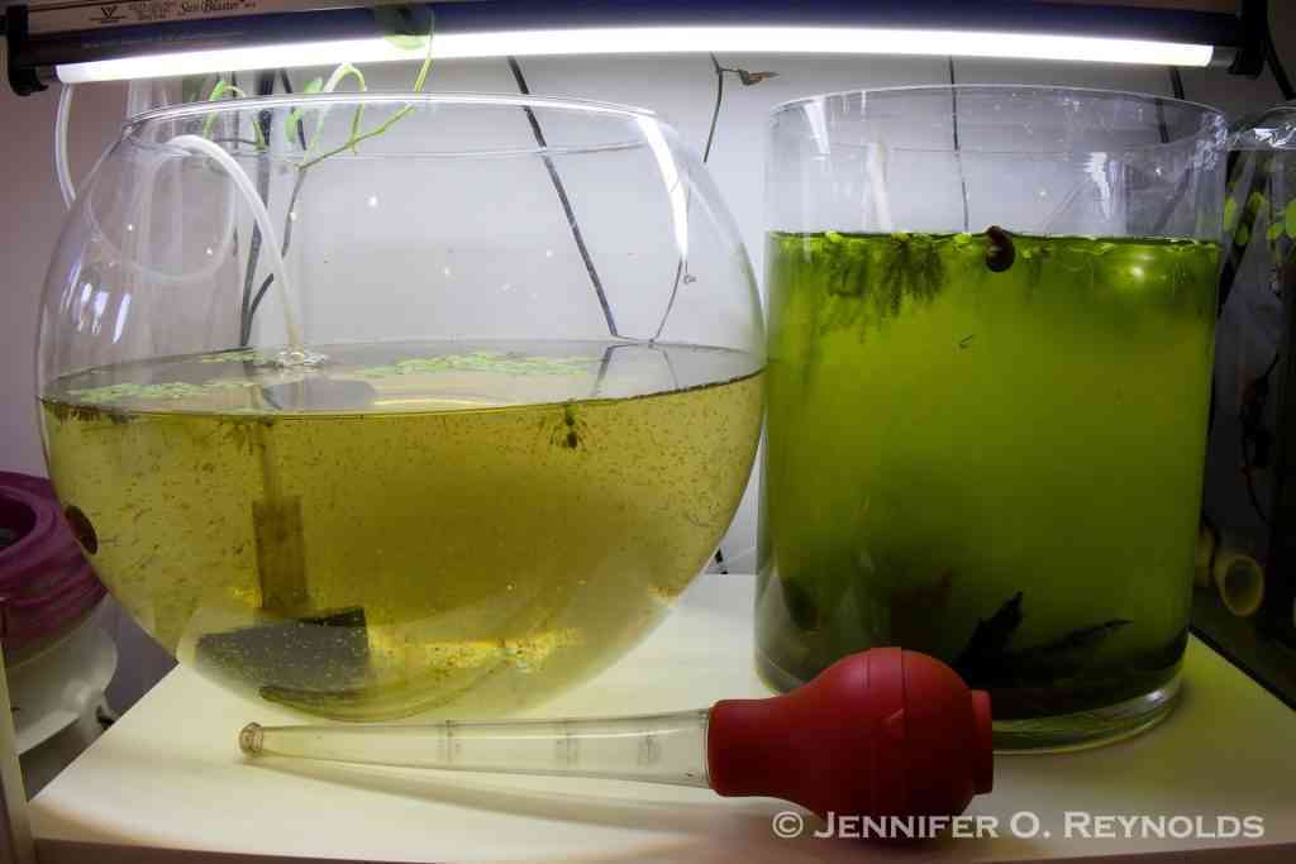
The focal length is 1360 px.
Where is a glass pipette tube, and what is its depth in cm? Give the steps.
Pixel: (510, 745)
Endpoints: (238, 741), (705, 749)
Span in the image = √((705 − 238)² + (749 − 741)²) = 467 px
True span ≈ 17.6 cm
Distance = focal length × true span ÷ span in the image = 1360 × 17.6 ÷ 467 = 51.3 cm
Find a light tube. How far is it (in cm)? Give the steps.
Pixel: (647, 42)
Endpoints: (56, 72), (1206, 49)
Span in the image = √((1206 − 56)² + (72 − 49)²) = 1150 px
True span ≈ 54.3 cm
Distance = focal length × true span ÷ span in the image = 1360 × 54.3 ÷ 1150 = 64.2 cm
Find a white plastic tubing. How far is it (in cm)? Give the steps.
Pixel: (228, 227)
Endpoints: (57, 113), (299, 328)
Span in the image = √((299 − 57)² + (328 − 113)²) = 324 px
True span ≈ 12.2 cm
Distance = focal length × true span ÷ span in the image = 1360 × 12.2 ÷ 324 = 51.2 cm
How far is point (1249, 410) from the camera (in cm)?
63.0
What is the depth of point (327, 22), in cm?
63.2
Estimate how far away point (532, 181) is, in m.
0.51
